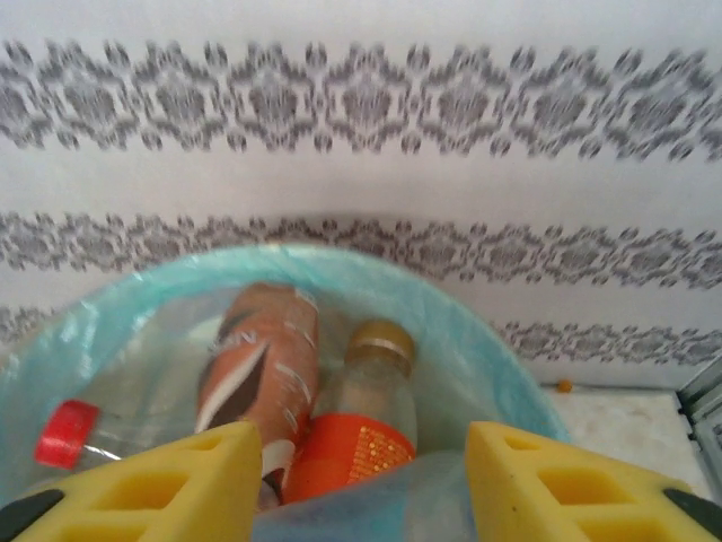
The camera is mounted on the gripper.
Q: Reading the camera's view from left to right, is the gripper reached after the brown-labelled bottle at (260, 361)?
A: Yes
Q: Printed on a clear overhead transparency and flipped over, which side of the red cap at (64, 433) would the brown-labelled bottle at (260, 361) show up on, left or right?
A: Left
